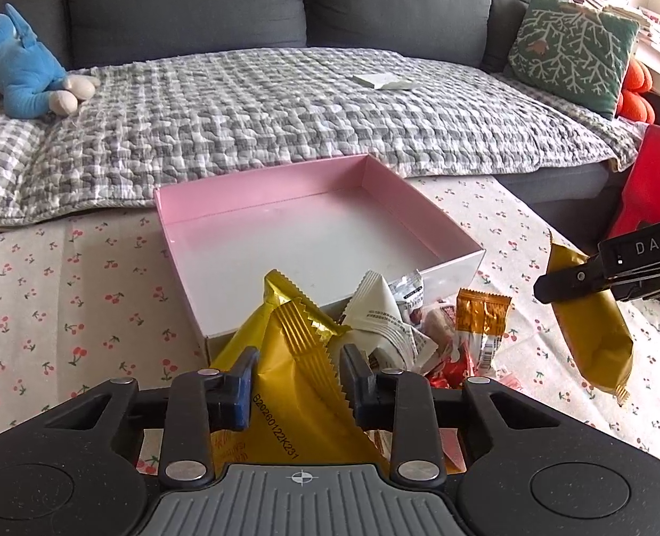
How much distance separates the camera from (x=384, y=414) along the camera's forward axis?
10.4cm

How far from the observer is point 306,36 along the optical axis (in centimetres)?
87.4

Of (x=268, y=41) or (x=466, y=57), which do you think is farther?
(x=466, y=57)

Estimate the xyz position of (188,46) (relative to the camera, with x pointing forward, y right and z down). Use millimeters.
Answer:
(723, -298, -480)

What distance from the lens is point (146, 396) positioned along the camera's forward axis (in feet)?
0.295

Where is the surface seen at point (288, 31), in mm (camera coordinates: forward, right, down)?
(822, -91, -561)

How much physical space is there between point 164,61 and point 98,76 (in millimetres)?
144

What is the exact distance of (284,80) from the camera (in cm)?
60.0

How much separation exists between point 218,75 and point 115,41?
28.4cm

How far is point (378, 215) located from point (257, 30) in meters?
0.622

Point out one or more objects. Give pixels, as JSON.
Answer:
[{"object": "gold snack packet", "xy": [302, 402]}]

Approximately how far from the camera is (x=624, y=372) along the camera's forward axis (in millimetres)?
182

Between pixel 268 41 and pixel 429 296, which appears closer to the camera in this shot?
pixel 429 296

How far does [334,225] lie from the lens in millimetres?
416

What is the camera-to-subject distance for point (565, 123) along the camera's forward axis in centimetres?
69.1

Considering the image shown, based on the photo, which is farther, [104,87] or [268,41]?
[268,41]

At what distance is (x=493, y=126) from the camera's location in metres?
0.581

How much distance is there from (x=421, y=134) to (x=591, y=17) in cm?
92.6
